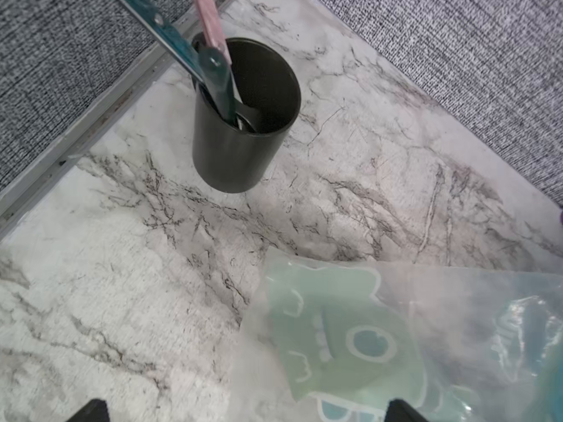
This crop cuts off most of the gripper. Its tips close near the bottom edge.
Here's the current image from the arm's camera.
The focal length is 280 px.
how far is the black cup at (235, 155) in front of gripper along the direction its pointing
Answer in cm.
That'd be 18.0 cm.
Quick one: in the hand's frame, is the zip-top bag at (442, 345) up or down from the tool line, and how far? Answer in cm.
You'd move 14.3 cm down.
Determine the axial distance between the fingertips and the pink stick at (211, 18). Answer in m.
It's 0.183 m.
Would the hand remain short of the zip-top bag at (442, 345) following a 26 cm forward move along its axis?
No
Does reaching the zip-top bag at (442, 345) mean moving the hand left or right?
The zip-top bag at (442, 345)? right.
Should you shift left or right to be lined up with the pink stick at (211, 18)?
My answer: left.
